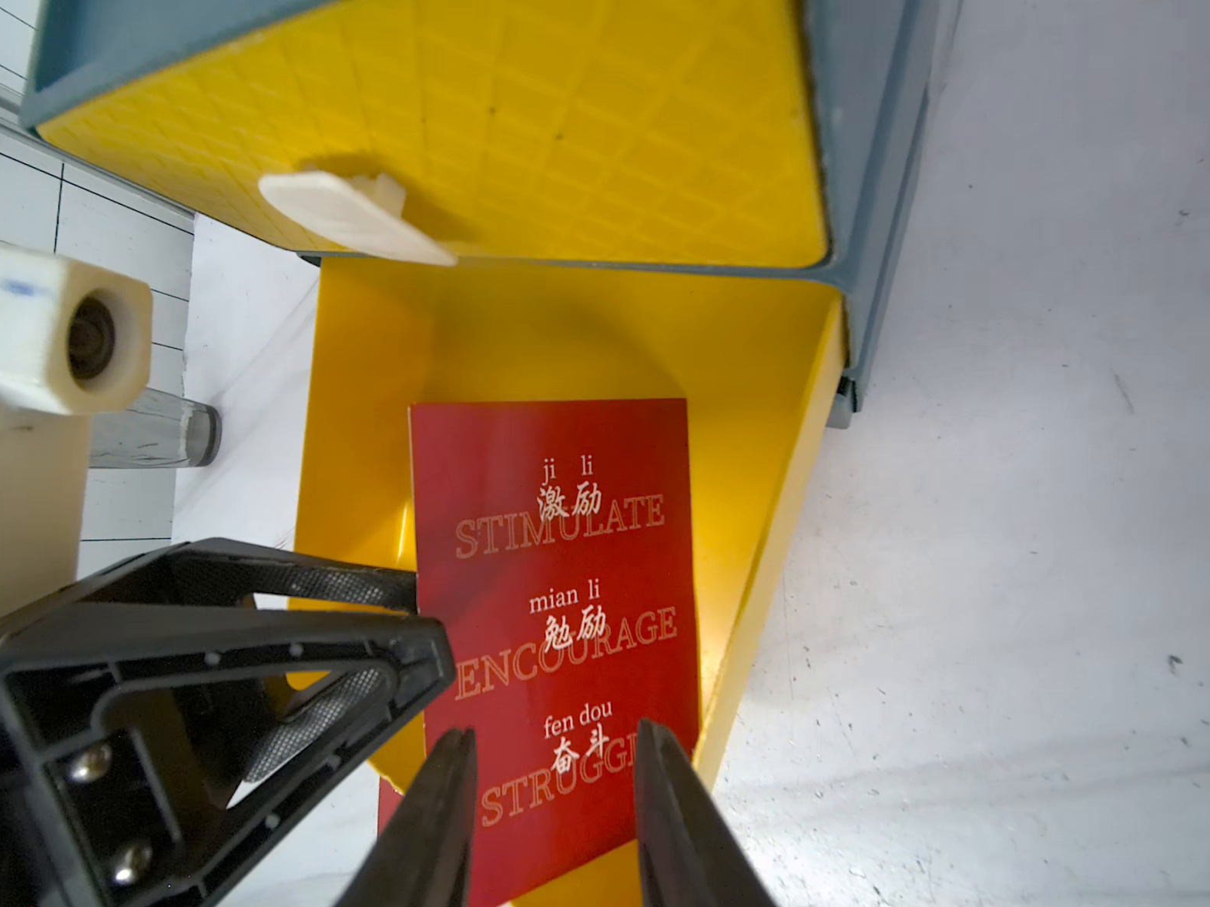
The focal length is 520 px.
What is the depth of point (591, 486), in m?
0.16
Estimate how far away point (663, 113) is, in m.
0.07
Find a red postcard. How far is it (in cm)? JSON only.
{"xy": [548, 486], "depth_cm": 14.8}
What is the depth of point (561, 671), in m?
0.15
